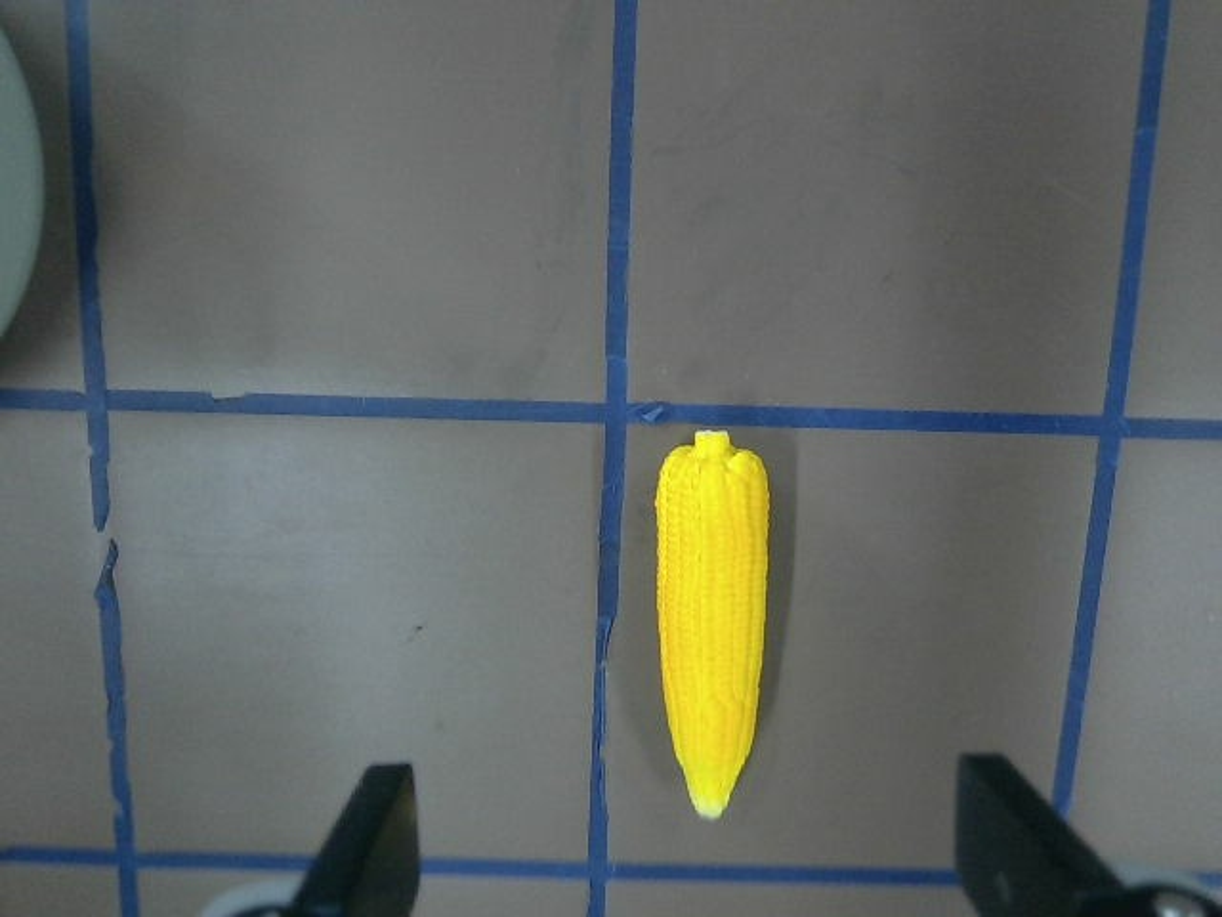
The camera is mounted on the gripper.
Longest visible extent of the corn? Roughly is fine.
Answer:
19 centimetres.
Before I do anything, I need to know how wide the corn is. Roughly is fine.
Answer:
5 centimetres.
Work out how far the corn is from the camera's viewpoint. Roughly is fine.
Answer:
38 centimetres.
